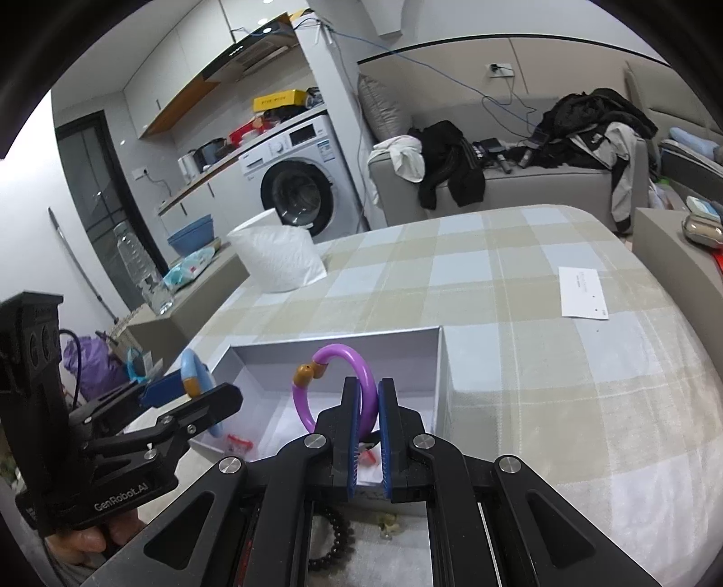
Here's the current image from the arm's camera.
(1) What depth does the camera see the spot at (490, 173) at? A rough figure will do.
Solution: 100 cm
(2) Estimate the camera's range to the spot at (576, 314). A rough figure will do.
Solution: 20 cm
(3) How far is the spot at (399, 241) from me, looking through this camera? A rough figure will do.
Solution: 45 cm
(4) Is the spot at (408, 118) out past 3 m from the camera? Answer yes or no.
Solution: no
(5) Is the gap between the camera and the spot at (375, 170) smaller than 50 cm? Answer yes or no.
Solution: no
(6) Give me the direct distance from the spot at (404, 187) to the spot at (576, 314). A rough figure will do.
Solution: 102 cm
